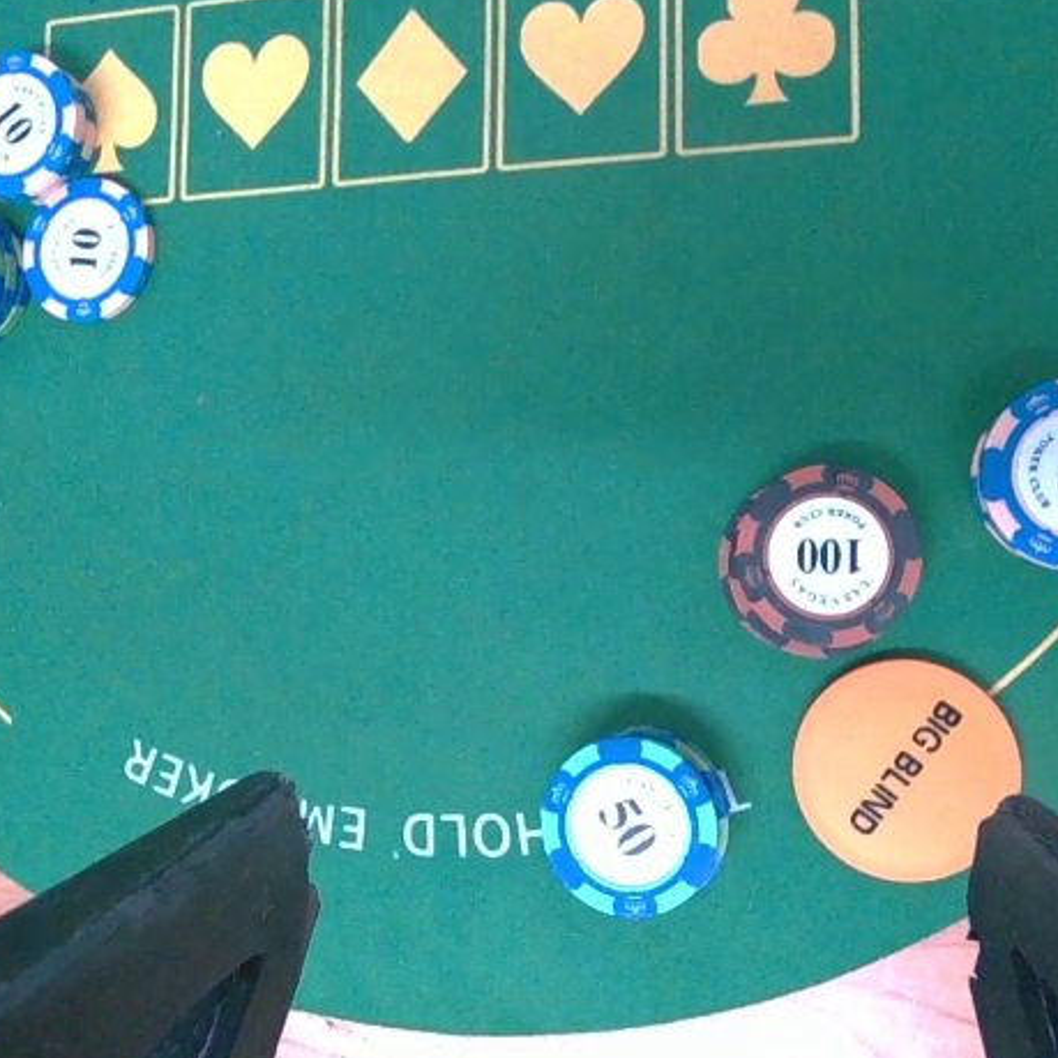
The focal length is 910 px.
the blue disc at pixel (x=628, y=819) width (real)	4.0 centimetres
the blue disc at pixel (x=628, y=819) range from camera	20.1 centimetres
